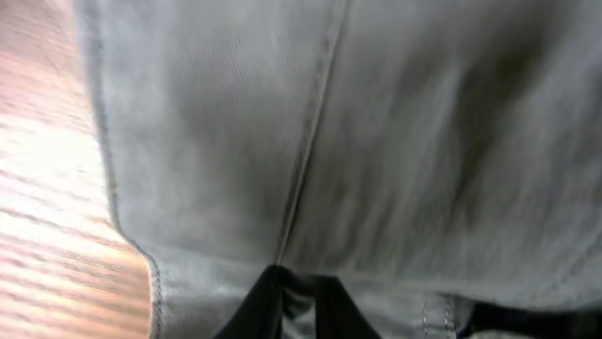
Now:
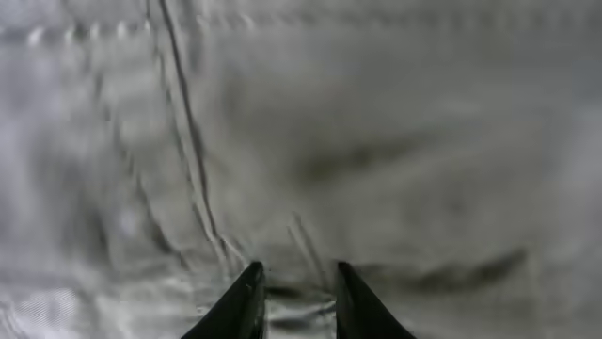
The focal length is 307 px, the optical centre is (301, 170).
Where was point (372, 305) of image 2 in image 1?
on the gripper
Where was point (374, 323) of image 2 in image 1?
on the gripper
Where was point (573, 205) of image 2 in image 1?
out of view
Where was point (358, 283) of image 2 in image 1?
on the gripper
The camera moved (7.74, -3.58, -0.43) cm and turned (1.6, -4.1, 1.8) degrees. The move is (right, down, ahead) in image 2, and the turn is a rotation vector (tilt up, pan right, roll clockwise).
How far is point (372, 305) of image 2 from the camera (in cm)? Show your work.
Same point in image 1: it moves with the camera, so can't triangulate
Depth by eye ~ 6.6 cm
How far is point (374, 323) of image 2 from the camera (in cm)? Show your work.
Same point in image 1: it moves with the camera, so can't triangulate
Depth by eye ~ 5.9 cm
